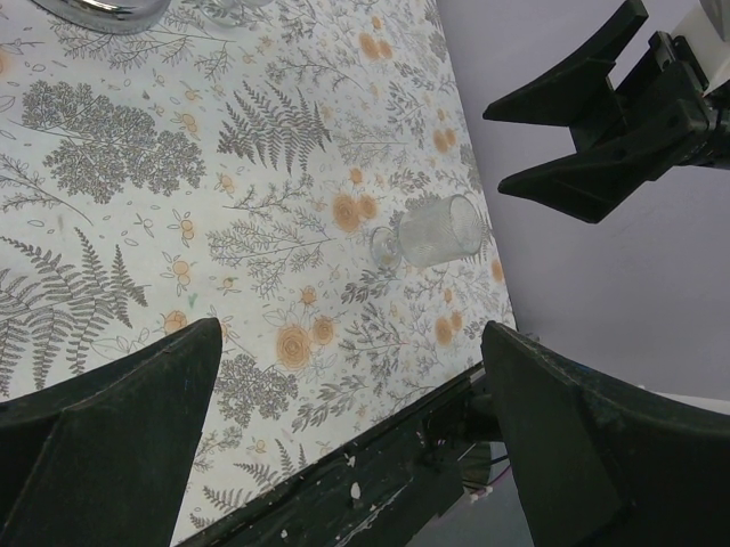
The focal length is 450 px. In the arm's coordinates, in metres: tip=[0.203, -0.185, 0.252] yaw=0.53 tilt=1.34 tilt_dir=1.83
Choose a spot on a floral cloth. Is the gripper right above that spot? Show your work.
Floral cloth: pixel (199, 170)
Spot straight below the gripper: (97, 381)
Error right in the image ≈ 0.046 m
Error up in the image ≈ 0.181 m
Image right, in the arm's axes = (cos(yaw), sin(yaw)) = (cos(0.53), sin(0.53)) = (0.863, 0.506)
Image up, in the arm's axes = (-sin(yaw), cos(yaw)) = (-0.506, 0.863)
Move = error right × image right + error up × image up = 0.046 × (0.863, 0.506) + 0.181 × (-0.506, 0.863) = (-0.052, 0.179) m
New position = tip + move = (0.203, -0.185) + (-0.052, 0.179) = (0.151, -0.006) m
Length of the move = √((-0.052)² + 0.179²) = 0.186 m
Lined up (within 0.02 m)? 0.186 ≥ 0.02, so no
